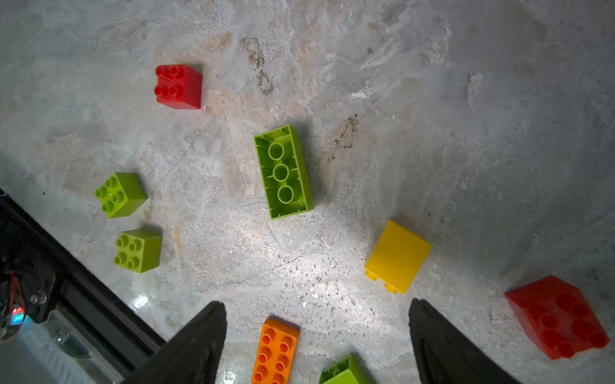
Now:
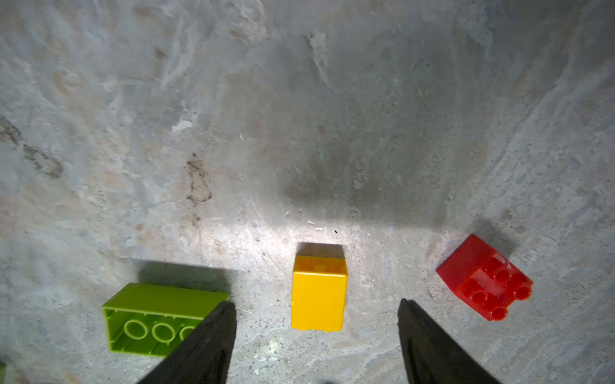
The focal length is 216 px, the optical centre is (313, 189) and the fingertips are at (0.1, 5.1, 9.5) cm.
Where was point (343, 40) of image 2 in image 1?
[495, 83]
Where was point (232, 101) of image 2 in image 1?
[399, 93]
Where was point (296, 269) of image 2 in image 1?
[385, 228]
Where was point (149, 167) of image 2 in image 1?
[323, 111]
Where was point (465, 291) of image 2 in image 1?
[529, 322]
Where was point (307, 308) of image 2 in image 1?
[385, 257]
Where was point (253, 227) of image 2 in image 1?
[367, 181]
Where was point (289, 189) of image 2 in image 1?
[408, 165]
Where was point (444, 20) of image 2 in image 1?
[579, 97]
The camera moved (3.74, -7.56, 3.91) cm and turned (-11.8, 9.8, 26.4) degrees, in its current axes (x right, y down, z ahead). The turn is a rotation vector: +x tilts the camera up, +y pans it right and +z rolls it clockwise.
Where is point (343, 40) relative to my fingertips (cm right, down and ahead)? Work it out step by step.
Same point in image 1: (495, 83)
Lens distortion: small
Corrected for the turn = (495, 83) rotated by (11.8, -9.8, -26.4) degrees = (387, -32)
Shift in y = -32 - 40 = -72 px
Pixels from centre = -32 - 189 = -221 px
Depth = (focal length · move down - pixels from centre · move ahead) / shift = (216 · (-7.56) - (-221) · 3.91) / (-72) = (-1632.96 - (-864.11)) / (-72) = -768.85 / (-72) = 10.7 cm
Right of the camera ≈ 1.5 cm
Down from the camera ≈ -7.0 cm
Offset = (right, down, depth) - fingertips = (1.5, -7.0, 10.7) - (0.1, 5.1, 9.5) = (1.4, -12.1, 1.2) cm
Would the fingertips close on that exact spot? no
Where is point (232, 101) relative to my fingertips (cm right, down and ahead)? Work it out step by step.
Same point in image 1: (399, 93)
Lens distortion: small
Corrected for the turn = (399, 93) rotated by (11.8, -9.8, -26.4) degrees = (302, 15)
Shift in y = 15 - 101 = -86 px
Pixels from centre = 15 - 189 = -174 px
Depth = (focal length · move down - pixels from centre · move ahead) / shift = (216 · (-7.56) - (-174) · 3.91) / (-86) = (-1632.96 - (-680.34)) / (-86) = -952.62 / (-86) = 11.1 cm
Right of the camera ≈ -4.1 cm
Down from the camera ≈ -4.2 cm
Offset = (right, down, depth) - fingertips = (-4.1, -4.2, 11.1) - (0.1, 5.1, 9.5) = (-4.2, -9.3, 1.6) cm
Would the fingertips close on that exact spot? no
